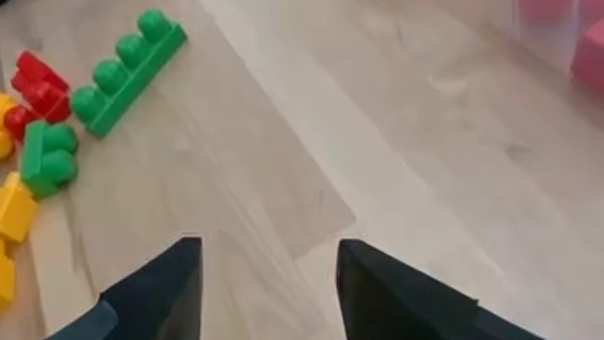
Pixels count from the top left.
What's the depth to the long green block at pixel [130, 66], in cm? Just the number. 45
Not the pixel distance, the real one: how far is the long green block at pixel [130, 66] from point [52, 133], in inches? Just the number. 4
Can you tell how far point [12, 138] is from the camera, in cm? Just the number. 47
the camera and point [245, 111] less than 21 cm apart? no
